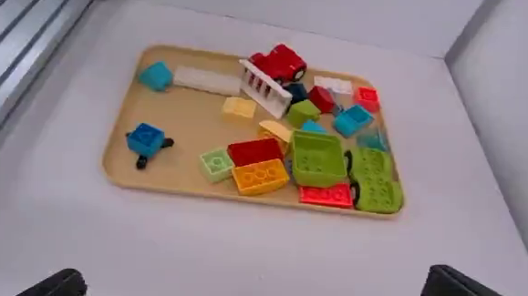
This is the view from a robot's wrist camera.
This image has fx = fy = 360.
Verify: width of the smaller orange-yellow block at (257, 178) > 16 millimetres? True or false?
true
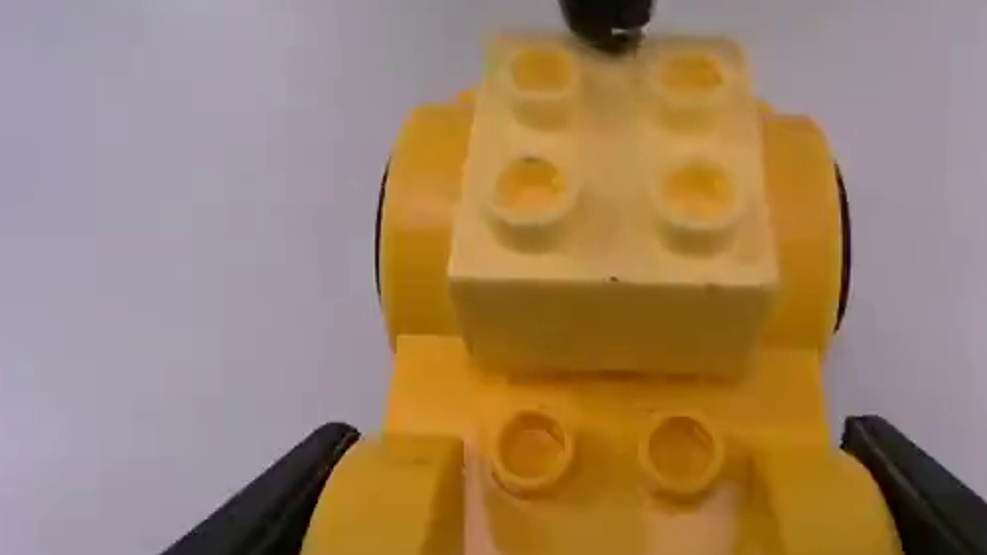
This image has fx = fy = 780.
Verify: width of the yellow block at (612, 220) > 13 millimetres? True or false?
true
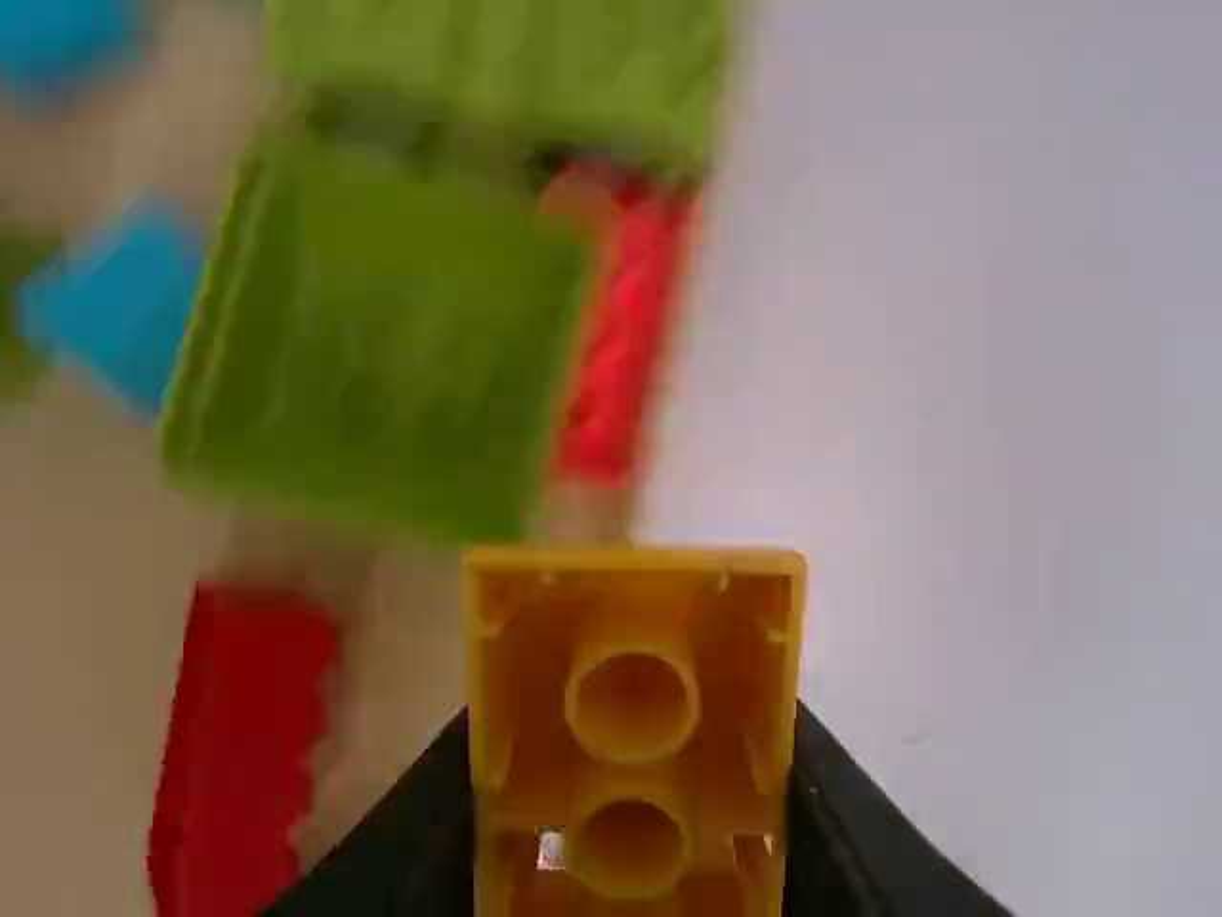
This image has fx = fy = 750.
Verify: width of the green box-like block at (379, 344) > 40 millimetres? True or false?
true
